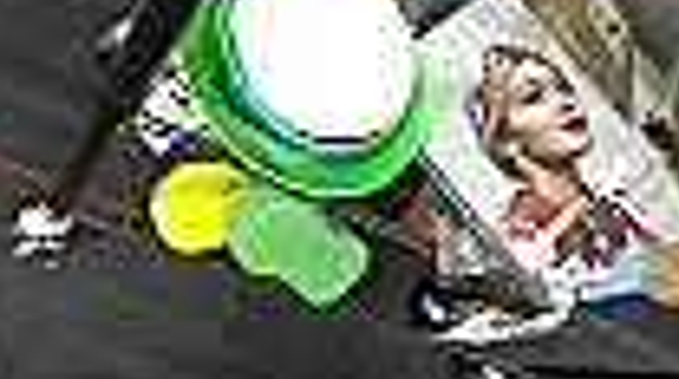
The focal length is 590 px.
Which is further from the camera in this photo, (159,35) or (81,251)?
(81,251)

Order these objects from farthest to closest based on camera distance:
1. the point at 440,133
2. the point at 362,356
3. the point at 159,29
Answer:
the point at 362,356 → the point at 440,133 → the point at 159,29

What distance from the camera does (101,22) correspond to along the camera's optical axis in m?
1.000

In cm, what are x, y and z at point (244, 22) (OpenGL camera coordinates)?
(-6.3, 11.2, -41.1)

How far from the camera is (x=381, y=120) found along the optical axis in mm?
428

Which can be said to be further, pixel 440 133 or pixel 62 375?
pixel 62 375

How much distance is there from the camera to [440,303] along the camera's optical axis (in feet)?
3.012

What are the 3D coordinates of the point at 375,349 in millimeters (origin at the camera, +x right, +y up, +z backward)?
(74, -325, -1169)

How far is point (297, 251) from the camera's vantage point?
76.4 centimetres

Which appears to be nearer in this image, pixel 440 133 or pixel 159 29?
pixel 159 29

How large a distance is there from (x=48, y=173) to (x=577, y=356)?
1.276 metres

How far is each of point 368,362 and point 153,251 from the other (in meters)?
0.465

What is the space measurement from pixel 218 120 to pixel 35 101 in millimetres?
664

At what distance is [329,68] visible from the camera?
425mm

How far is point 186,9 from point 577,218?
36.1 cm

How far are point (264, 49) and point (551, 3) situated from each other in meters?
0.299

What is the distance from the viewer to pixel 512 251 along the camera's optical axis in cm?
49.2

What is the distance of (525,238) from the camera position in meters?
0.494

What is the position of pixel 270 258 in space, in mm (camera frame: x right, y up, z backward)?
(-85, -87, -747)

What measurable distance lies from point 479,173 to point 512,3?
0.169m

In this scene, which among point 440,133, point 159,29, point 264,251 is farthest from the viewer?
point 264,251

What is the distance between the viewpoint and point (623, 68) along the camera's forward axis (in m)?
0.609

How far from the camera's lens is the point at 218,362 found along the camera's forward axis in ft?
3.307
